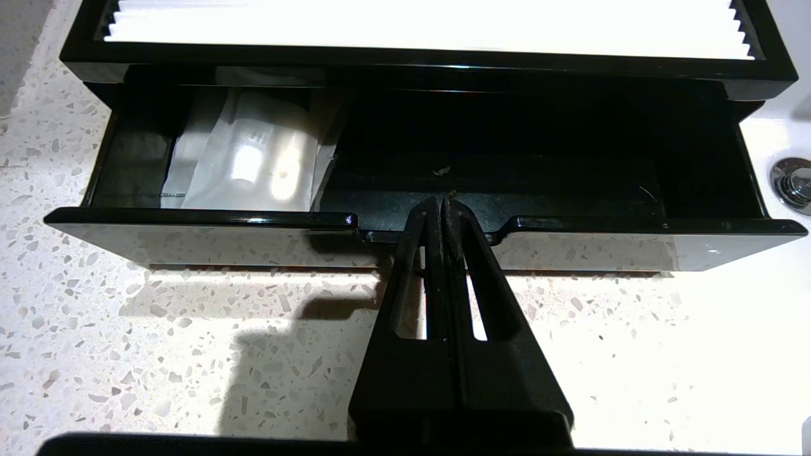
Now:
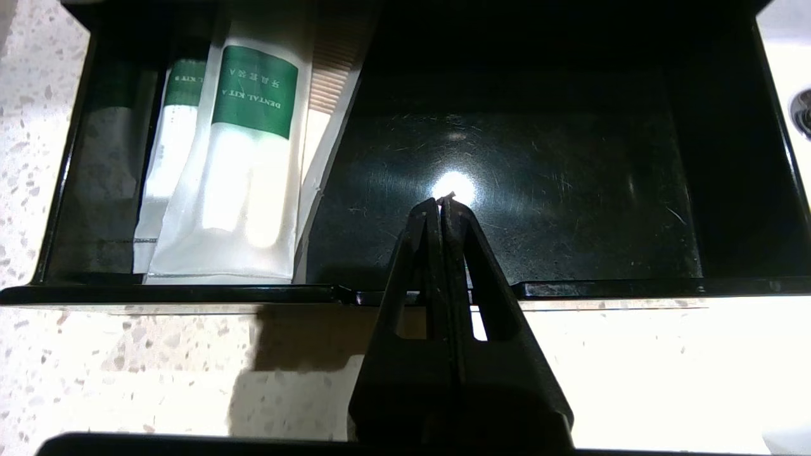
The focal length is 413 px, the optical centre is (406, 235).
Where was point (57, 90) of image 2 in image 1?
[64, 144]
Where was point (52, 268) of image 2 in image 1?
moved
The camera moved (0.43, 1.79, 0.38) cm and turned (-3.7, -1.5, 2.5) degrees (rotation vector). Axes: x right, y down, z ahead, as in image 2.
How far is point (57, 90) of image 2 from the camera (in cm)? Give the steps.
Match in image 1: (64, 144)
Lens distortion: small
Without the rotation = (64, 144) rotated by (3.7, 1.5, -2.5) degrees = (73, 133)
Shift in y = 133 - 90 = 43 px
Pixels from centre = 133 - 235 = -102 px
Depth = (focal length * move down - pixels from centre * move ahead) / shift = (413 * 1.79 - (-102) * 0.38) / 43 = (739.27 - (-38.76)) / 43 = 778.03 / 43 = 18.1 cm
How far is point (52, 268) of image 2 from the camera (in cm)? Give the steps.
Match in image 1: it moved, so can't triangulate
Depth by eye: about 11.2 cm
